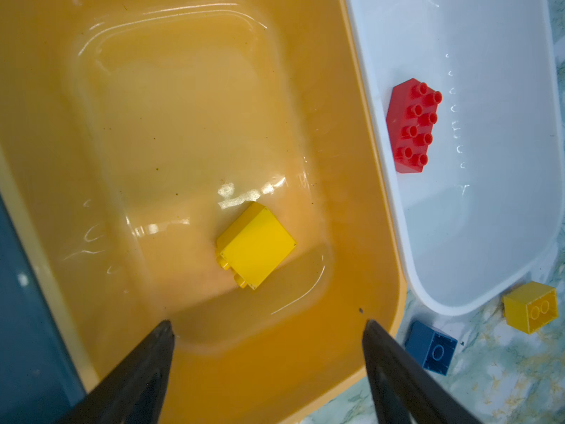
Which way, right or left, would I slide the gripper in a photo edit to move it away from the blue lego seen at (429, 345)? left
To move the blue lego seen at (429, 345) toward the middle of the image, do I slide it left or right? left
